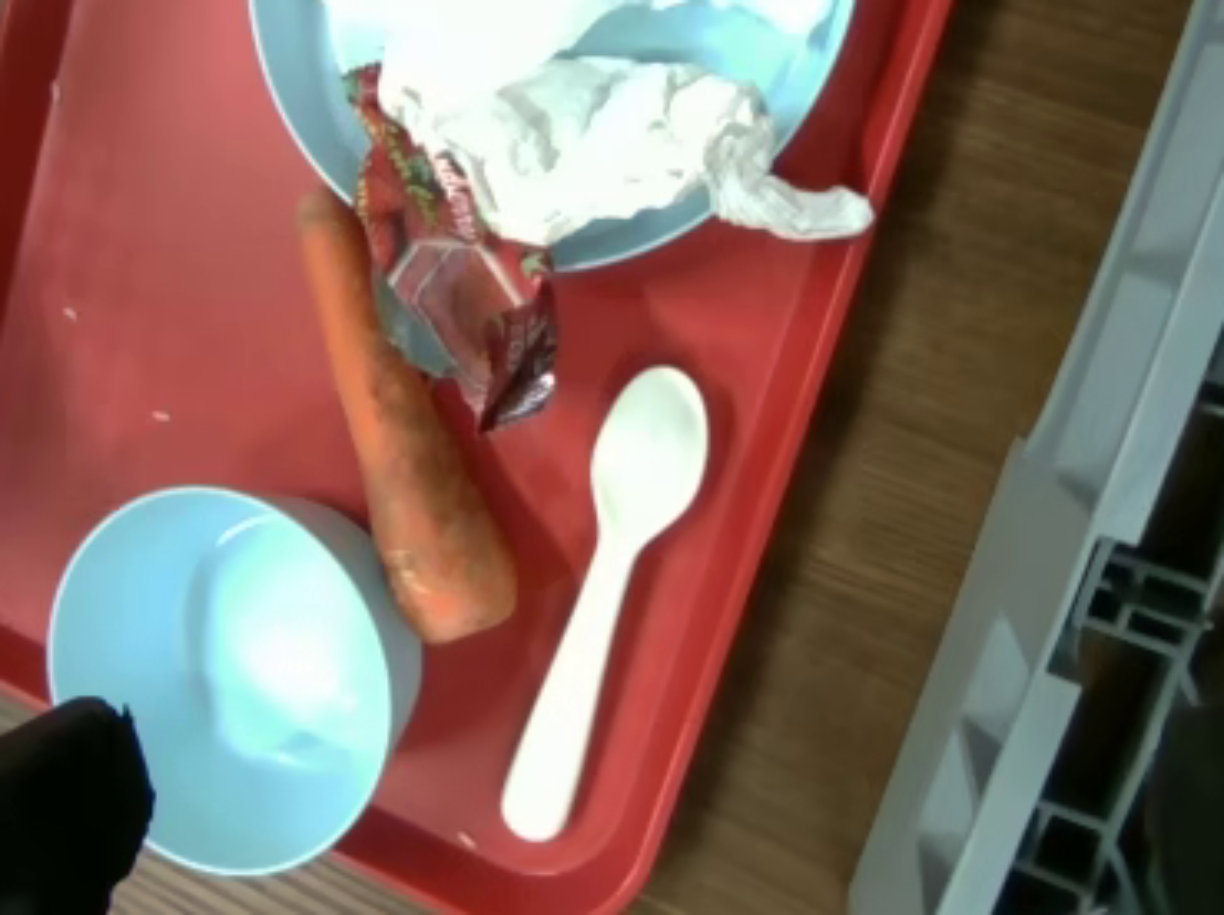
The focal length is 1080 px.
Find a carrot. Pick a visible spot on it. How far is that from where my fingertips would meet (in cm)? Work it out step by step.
Where the fingertips would meet: at (636, 757), depth ≈ 9.5 cm
Carrot: at (432, 525), depth ≈ 31.1 cm
Forward = object depth - fingertip depth = 31.1 - 9.5 = 21.6 cm
Right of the fingertips ≈ -5.9 cm
Down from the fingertips ≈ 1.2 cm
Total distance = √(forward² + right² + down²) = √(21.6² + (-5.9)² + 1.2²) = 22.4 cm
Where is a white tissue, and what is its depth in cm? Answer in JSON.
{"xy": [608, 134], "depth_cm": 28.5}
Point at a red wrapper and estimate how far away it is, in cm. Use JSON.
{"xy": [462, 276], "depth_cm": 30.5}
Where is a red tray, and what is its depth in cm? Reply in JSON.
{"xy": [124, 382], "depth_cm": 37.6}
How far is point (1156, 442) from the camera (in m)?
0.199
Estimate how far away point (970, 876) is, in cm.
21.3
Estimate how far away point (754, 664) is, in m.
0.325
